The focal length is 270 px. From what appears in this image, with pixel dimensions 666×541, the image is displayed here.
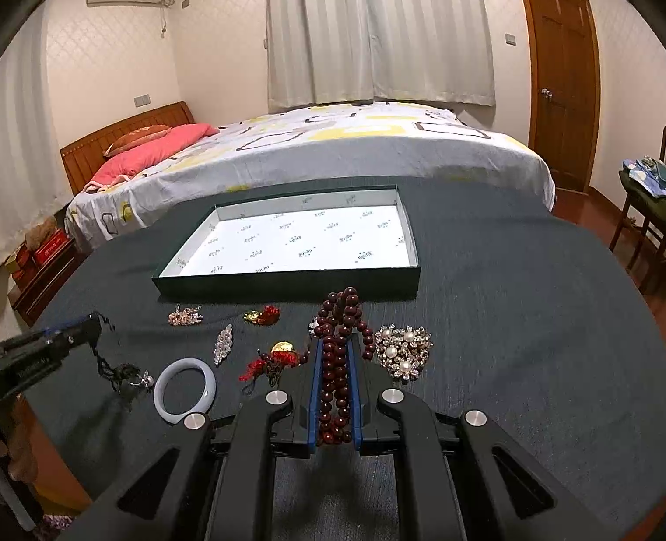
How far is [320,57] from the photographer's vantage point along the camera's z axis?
1460 millimetres

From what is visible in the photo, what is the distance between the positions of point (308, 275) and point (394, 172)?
0.441m

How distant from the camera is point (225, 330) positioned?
0.828ft

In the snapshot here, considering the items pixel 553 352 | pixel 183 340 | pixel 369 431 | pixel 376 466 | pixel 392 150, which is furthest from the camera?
pixel 392 150

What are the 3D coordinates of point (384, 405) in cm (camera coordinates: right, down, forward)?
(1.5, 3.9, 7.0)

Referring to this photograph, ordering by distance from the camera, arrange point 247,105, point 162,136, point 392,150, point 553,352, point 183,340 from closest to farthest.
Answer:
point 553,352, point 183,340, point 392,150, point 162,136, point 247,105

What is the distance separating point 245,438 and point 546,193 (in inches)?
30.77

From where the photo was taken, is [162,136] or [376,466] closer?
[376,466]

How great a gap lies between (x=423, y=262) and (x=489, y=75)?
2.001m

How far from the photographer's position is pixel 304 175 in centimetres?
64.2

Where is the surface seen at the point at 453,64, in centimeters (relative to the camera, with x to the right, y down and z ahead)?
(82.5, -144.3, 130.8)

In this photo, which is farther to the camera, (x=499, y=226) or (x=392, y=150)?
(x=392, y=150)

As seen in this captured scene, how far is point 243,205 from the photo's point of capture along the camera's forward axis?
0.453m

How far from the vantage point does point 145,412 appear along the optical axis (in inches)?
7.24

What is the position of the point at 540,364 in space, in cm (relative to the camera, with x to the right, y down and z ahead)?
(18.4, 8.2, 17.4)

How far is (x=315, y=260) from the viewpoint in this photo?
0.333 m

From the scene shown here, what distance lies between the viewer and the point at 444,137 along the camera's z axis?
0.537 m

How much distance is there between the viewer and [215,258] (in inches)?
14.70

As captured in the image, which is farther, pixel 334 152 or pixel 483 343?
pixel 334 152

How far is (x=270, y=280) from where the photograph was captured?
10.75 inches

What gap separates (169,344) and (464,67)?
84.55 inches

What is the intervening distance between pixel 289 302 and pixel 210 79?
2411 millimetres

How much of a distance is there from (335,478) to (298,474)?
0.085 feet
